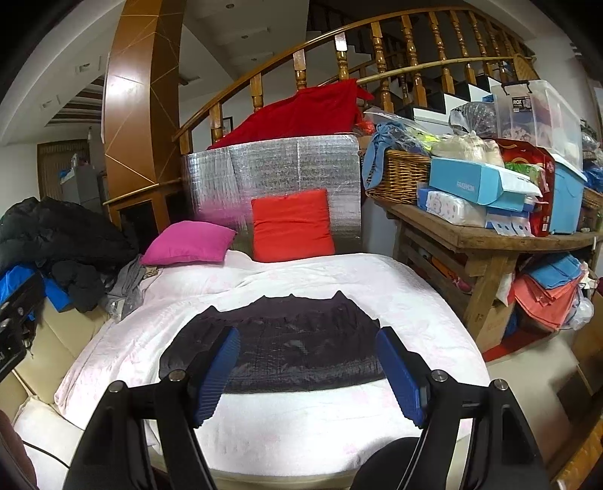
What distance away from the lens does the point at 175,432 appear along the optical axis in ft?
0.156

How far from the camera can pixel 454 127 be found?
33.64 inches

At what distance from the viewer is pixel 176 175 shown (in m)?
1.142

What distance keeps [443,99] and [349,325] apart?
5.068 ft

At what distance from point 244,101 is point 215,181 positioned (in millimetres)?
3586

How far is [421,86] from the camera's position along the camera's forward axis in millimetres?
1021

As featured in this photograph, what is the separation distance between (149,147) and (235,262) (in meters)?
0.782

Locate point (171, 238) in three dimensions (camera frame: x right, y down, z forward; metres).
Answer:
(-0.573, -0.113, 0.867)

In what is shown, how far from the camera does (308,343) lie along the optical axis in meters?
0.492

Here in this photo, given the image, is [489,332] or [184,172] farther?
[184,172]

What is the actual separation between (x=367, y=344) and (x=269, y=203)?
94.7cm

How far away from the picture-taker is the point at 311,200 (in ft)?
3.899

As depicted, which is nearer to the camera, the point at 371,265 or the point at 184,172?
the point at 371,265

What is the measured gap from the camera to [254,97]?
1040 mm

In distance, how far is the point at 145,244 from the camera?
3.409 ft

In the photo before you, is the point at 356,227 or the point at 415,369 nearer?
the point at 415,369

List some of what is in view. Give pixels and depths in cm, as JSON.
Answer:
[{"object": "pale pink-and-white blanket", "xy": [302, 426], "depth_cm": 35.5}]

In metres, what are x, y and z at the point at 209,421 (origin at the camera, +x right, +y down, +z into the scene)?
(-0.193, 0.317, 0.360)
